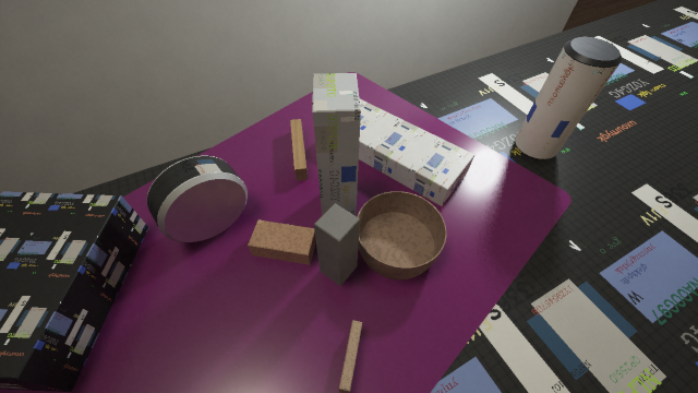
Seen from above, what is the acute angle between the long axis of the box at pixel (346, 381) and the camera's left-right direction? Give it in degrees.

78 deg

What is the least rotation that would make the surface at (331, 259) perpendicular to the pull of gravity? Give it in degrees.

90 deg

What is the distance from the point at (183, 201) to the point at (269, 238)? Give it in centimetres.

8.3 centimetres

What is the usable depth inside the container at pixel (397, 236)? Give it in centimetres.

3.1 centimetres

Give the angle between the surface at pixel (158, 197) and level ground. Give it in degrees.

43 deg

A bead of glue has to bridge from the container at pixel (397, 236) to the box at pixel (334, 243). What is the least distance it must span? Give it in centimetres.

0.5 centimetres

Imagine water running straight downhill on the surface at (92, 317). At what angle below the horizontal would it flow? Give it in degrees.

90 deg

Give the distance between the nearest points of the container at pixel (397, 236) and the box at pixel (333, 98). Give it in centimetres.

0.5 centimetres

